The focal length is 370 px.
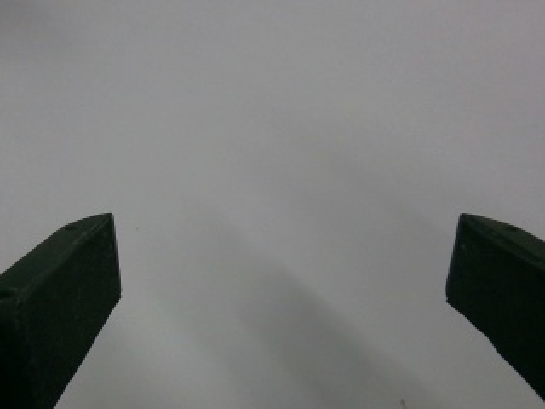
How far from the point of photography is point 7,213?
0.167 meters

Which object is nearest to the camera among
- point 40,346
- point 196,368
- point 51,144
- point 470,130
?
point 40,346

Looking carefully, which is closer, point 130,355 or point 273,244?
point 130,355

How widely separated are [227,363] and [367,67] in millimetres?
195

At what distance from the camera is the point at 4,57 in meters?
0.231

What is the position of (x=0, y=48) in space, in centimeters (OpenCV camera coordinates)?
(-18.3, -10.5, 23.6)

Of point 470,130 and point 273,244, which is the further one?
point 470,130

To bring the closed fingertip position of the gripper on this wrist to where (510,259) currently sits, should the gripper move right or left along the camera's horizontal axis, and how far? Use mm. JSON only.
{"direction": "right", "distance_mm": 46}

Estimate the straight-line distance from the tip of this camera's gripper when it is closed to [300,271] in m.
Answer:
0.052

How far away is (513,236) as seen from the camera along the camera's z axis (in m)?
0.083

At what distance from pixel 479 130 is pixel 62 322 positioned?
22.1cm

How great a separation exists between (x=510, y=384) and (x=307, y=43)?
21.7 centimetres

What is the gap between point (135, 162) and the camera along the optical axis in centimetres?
18.7

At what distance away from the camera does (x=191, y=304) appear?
14.7 cm

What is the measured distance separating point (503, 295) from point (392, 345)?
7.2 cm

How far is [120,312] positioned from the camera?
0.143 m

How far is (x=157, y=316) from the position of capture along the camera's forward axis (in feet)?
0.471

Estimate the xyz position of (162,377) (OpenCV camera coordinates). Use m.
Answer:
(-0.040, 0.062, 0.131)

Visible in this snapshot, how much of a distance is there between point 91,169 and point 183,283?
8.1cm

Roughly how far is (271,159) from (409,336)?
0.103m

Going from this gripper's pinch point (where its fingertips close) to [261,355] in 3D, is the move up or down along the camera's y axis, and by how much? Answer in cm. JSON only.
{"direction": "down", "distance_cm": 5.0}

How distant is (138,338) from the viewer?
13.8 cm

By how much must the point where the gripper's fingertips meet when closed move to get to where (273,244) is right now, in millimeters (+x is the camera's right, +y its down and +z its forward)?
(-2, 11, 52)

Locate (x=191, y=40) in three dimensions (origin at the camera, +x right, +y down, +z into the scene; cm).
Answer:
(-5.6, -11.2, 24.9)

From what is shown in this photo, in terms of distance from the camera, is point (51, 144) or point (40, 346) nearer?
point (40, 346)

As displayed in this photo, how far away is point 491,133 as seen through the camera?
211 millimetres

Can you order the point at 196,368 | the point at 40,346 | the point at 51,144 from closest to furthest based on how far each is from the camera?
1. the point at 40,346
2. the point at 196,368
3. the point at 51,144
